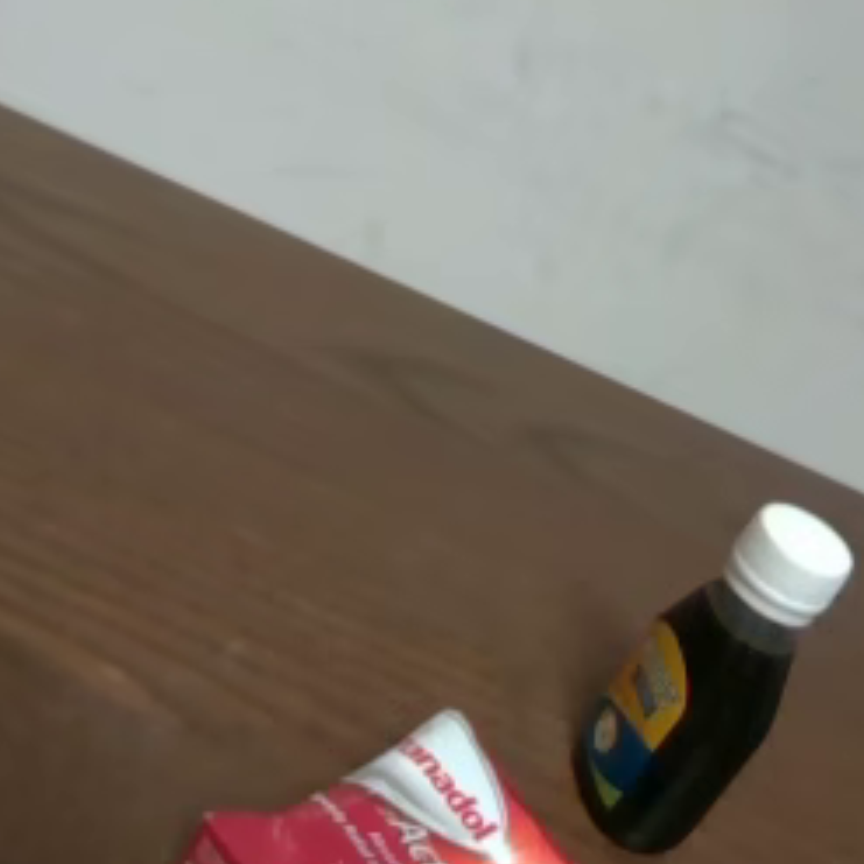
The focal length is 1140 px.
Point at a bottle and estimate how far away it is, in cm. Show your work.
Location: (680, 722)
Endpoints: (653, 632), (770, 720)
Size in the image = sqrt((770 - 653)^2 + (720 - 632)^2) = 146 px
Physical size: about 4.1 cm
Distance = focal length * physical size / size in the image = 1140 * 4.1 / 146 = 32.0 cm
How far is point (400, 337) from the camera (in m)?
0.561
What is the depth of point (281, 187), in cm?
59.0
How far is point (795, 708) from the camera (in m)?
0.448
